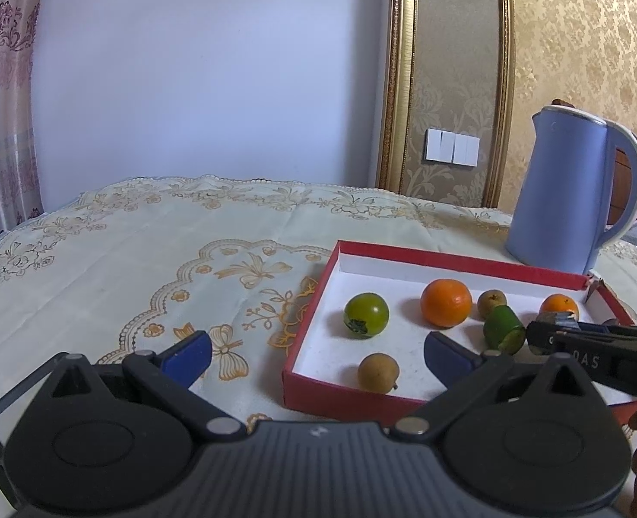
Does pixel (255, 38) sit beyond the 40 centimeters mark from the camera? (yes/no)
yes
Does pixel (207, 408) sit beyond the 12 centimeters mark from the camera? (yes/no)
no
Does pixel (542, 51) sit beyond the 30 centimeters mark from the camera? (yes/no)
yes
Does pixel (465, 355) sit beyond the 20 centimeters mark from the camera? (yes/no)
no
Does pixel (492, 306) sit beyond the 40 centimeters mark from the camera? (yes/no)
no
